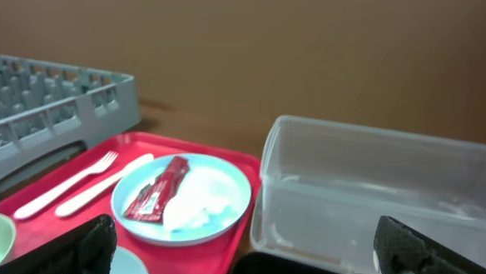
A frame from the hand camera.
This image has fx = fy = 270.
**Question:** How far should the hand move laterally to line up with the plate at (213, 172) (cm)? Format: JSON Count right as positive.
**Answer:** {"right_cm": -5.3}

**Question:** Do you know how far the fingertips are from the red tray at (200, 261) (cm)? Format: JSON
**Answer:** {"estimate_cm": 22.8}

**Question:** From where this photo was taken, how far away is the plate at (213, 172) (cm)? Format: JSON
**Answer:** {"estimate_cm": 42.9}

